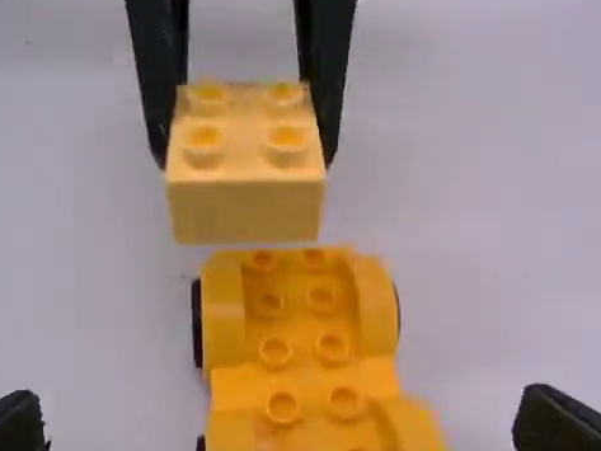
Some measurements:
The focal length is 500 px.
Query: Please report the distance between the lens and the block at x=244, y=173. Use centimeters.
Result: The block at x=244, y=173 sits 10.0 centimeters from the camera.
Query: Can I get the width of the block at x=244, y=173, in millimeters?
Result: To fit around the block at x=244, y=173, the fingers should spread 32 millimeters.
